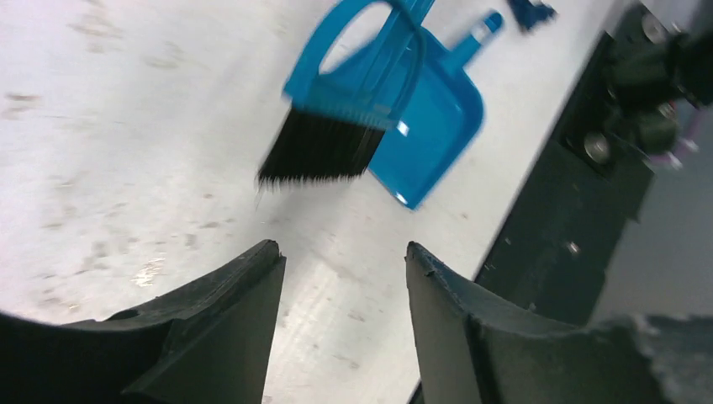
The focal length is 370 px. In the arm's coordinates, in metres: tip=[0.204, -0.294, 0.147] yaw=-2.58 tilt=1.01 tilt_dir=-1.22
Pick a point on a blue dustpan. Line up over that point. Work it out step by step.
Blue dustpan: pixel (422, 146)
Spot straight below the gripper: (294, 243)
Offset right in the picture ≈ 0.107 m
Offset up in the picture ≈ 0.082 m
Picture right, in the arm's axes = (cos(yaw), sin(yaw)) = (cos(-2.58), sin(-2.58)) = (-0.846, -0.533)
Picture up, in the arm's axes = (-sin(yaw), cos(yaw)) = (0.533, -0.846)
Move = offset right × picture right + offset up × picture up = 0.107 × (-0.846, -0.533) + 0.082 × (0.533, -0.846) = (-0.047, -0.126) m
New position = tip + move = (0.204, -0.294) + (-0.047, -0.126) = (0.157, -0.420) m
Length of the move = √((-0.047)² + (-0.126)²) = 0.134 m
Lined up before moving (within 0.02 m)? 0.134 ≥ 0.02, so no
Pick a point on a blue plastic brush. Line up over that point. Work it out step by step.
Blue plastic brush: pixel (340, 118)
Spot straight below the gripper: (294, 243)
Offset right in the picture ≈ -0.003 m
Offset up in the picture ≈ 0.052 m
Picture right, in the arm's axes = (cos(yaw), sin(yaw)) = (cos(-2.58), sin(-2.58)) = (-0.846, -0.533)
Picture up, in the arm's axes = (-sin(yaw), cos(yaw)) = (0.533, -0.846)
Move = offset right × picture right + offset up × picture up = -0.003 × (-0.846, -0.533) + 0.052 × (0.533, -0.846) = (0.030, -0.042) m
New position = tip + move = (0.204, -0.294) + (0.030, -0.042) = (0.234, -0.336) m
Length of the move = √(0.030² + (-0.042)²) = 0.052 m
Lined up before moving (within 0.02 m)? 0.052 ≥ 0.02, so no
